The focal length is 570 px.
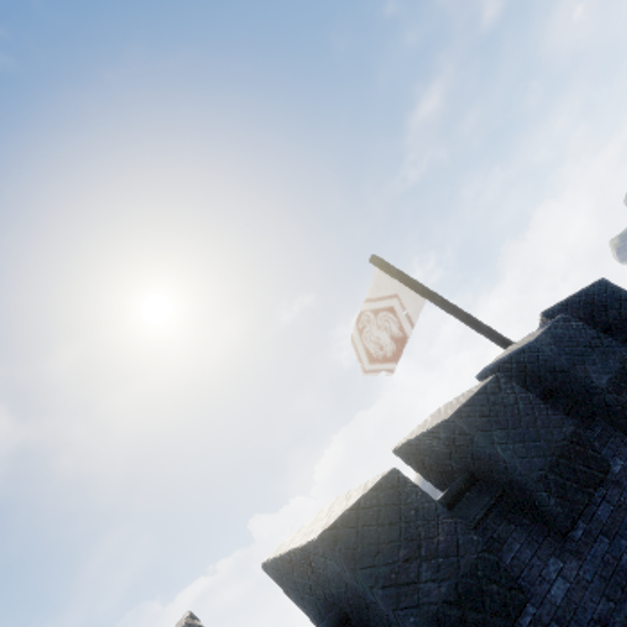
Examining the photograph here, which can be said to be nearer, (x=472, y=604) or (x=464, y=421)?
(x=472, y=604)

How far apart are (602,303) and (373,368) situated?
540 centimetres

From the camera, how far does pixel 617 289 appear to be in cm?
1082

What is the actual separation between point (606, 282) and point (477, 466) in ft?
18.9

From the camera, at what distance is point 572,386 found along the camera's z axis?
8615 millimetres

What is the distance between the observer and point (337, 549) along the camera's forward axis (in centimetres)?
538

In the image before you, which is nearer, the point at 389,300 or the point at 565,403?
the point at 565,403

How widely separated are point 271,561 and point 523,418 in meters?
3.64

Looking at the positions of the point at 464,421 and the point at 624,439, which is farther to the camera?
the point at 624,439

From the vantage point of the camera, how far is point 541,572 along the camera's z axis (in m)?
6.25

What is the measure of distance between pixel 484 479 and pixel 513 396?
1.23 meters

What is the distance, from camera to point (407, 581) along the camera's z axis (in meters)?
5.27

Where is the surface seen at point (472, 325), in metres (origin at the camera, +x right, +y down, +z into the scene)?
(3.31, 0.29, 11.93)

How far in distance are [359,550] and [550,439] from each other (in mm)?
3148

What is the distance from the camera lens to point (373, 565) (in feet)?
17.5

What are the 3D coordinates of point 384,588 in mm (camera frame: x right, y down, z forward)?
(646, 2506, 5164)

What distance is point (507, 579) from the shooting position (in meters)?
5.67

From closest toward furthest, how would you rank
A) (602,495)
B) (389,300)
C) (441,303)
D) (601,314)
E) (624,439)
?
1. (602,495)
2. (624,439)
3. (601,314)
4. (441,303)
5. (389,300)

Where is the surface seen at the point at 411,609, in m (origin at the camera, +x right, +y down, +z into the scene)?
(0.87, 2.65, 5.06)

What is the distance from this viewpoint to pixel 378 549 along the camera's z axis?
17.9ft

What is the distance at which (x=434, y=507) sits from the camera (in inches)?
235

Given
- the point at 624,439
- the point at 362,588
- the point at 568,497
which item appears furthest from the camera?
the point at 624,439

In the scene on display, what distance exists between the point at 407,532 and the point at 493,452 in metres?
1.79
